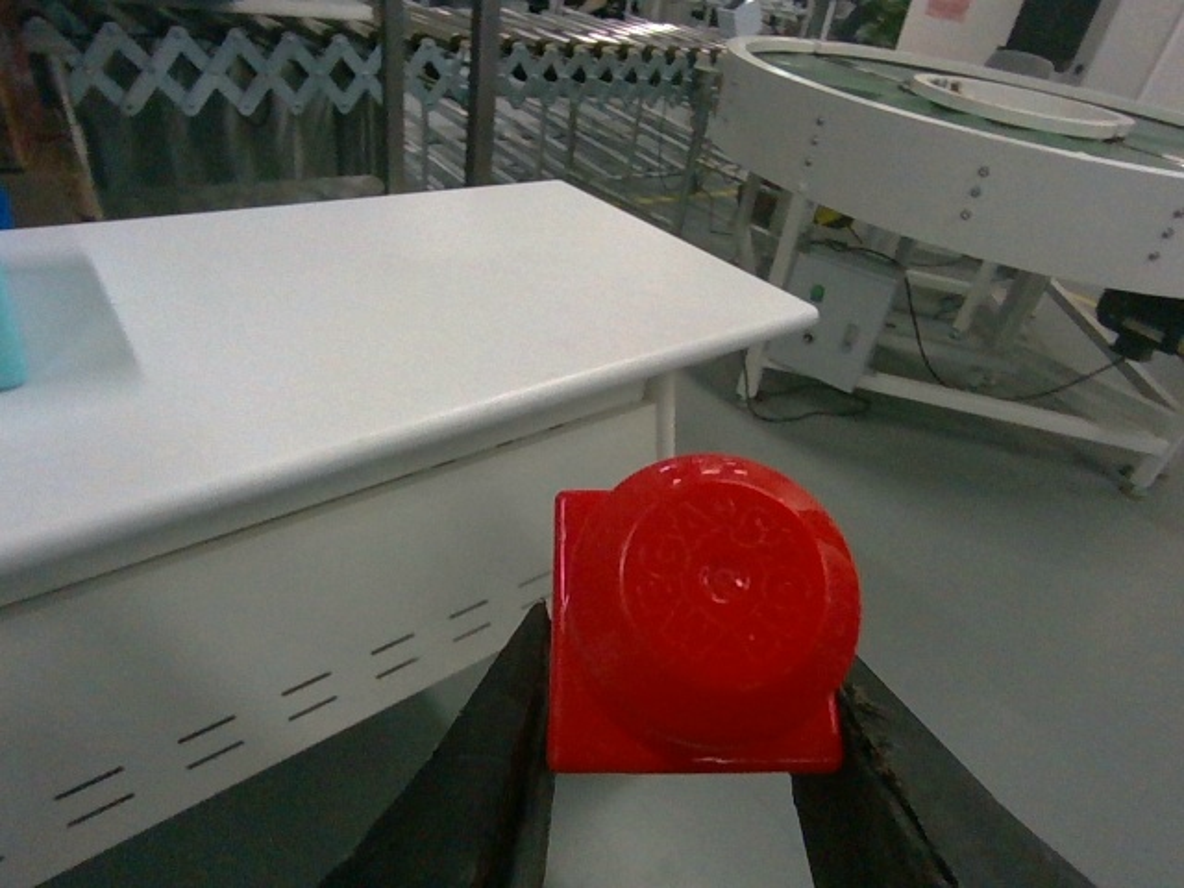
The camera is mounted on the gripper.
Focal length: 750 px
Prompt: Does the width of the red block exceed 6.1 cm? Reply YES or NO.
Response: NO

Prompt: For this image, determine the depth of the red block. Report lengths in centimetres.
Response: approximately 6.8 cm

